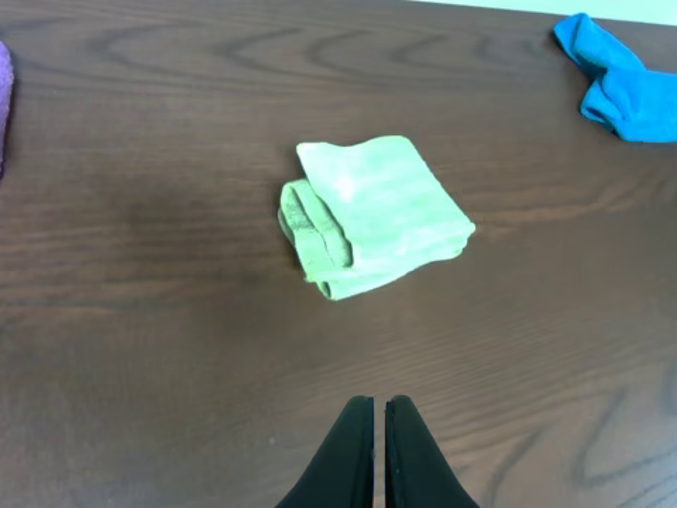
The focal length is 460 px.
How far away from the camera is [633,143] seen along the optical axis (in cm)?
59.9

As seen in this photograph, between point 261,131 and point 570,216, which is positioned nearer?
point 261,131

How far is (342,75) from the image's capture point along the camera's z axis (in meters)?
0.495

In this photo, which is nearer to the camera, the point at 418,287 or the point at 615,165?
the point at 418,287

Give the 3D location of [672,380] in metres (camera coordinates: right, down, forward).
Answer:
(0.336, 0.127, 0.431)

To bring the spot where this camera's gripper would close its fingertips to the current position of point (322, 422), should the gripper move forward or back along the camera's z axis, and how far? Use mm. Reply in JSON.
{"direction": "forward", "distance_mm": 233}

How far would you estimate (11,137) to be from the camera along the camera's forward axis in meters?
0.362

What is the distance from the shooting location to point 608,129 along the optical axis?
1.957ft

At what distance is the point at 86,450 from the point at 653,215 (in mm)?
625

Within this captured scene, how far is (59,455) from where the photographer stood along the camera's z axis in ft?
0.923

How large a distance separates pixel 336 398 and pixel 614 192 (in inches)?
17.21

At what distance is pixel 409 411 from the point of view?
0.268 ft

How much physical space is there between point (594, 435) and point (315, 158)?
1.103ft

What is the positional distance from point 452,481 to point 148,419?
11.30 inches

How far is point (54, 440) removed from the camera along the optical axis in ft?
0.930

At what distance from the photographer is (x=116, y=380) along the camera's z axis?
0.307 meters

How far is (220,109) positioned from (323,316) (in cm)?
21.6

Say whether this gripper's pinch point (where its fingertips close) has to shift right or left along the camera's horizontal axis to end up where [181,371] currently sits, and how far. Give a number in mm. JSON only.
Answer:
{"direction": "left", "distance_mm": 113}

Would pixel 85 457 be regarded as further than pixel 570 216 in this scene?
No

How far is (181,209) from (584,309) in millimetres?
388

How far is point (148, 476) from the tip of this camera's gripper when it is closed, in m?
0.249

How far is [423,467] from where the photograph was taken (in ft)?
0.207

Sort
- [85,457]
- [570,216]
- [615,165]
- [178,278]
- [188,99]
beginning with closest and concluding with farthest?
[85,457], [178,278], [188,99], [570,216], [615,165]

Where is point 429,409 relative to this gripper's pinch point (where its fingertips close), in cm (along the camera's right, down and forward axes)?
(6.4, 8.8, 25.8)

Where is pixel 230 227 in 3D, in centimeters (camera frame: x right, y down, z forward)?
(-8.6, -2.1, 37.8)

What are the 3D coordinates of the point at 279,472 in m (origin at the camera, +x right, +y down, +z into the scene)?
(-0.038, 0.144, 0.306)

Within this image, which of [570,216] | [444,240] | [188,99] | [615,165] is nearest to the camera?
[444,240]
